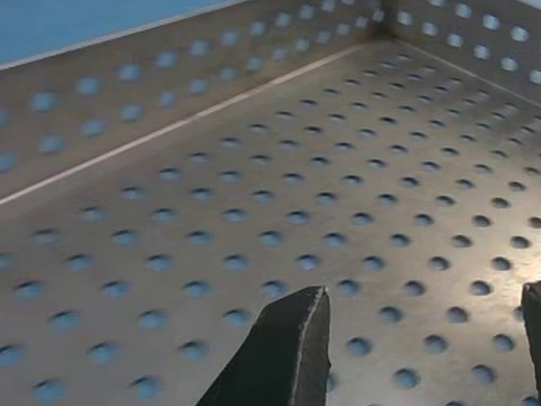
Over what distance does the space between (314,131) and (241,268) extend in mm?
81

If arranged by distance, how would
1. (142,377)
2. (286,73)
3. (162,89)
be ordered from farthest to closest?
(286,73) > (162,89) > (142,377)

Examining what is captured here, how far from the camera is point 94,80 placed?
19.8 centimetres

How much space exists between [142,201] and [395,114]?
0.368ft

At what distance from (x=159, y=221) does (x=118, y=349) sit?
0.05 metres

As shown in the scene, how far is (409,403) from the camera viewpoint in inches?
5.60

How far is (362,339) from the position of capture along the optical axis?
157 millimetres

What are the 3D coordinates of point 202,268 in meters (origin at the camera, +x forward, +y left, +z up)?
(0.174, 0.019, -0.019)

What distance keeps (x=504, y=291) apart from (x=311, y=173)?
77 mm

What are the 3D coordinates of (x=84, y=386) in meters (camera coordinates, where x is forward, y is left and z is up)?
(0.142, 0.042, -0.042)

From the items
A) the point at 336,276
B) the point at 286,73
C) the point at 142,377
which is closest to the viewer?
the point at 142,377

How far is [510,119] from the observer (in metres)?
0.26

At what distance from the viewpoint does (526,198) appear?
21.3 cm

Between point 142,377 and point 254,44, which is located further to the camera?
point 254,44

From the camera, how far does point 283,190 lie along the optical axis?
20.5 centimetres

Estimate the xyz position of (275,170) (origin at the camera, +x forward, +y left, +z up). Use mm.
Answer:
(213, -2, 11)

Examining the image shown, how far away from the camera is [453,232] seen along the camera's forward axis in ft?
0.64

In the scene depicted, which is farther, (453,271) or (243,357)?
(453,271)

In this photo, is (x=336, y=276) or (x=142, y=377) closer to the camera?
(x=142, y=377)

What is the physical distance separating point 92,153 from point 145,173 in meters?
0.02

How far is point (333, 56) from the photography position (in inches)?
11.16

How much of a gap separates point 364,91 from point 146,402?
0.555ft

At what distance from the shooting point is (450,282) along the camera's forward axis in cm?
17.6
